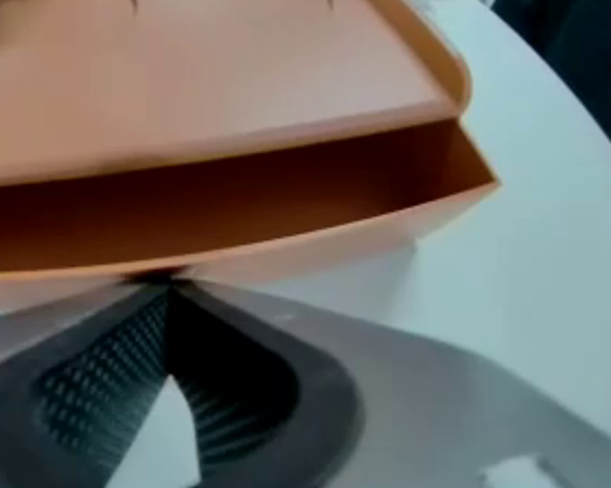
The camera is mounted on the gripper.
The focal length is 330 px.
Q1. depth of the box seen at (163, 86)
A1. 99 mm

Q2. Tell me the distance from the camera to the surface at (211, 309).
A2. 91 mm

